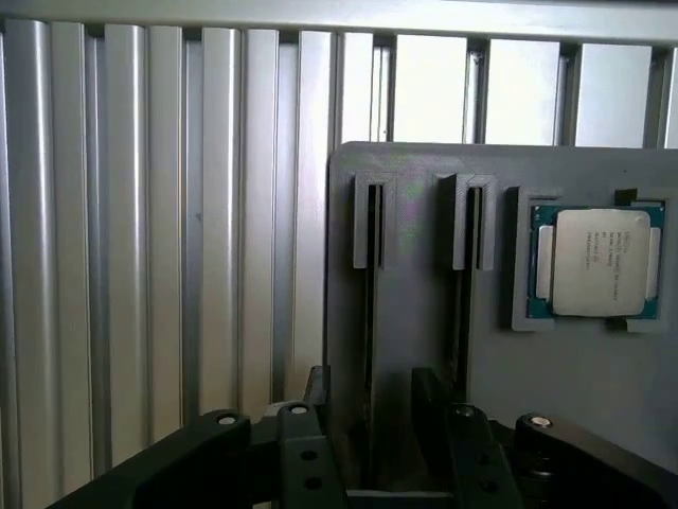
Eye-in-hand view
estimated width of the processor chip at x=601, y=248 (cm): 3.7
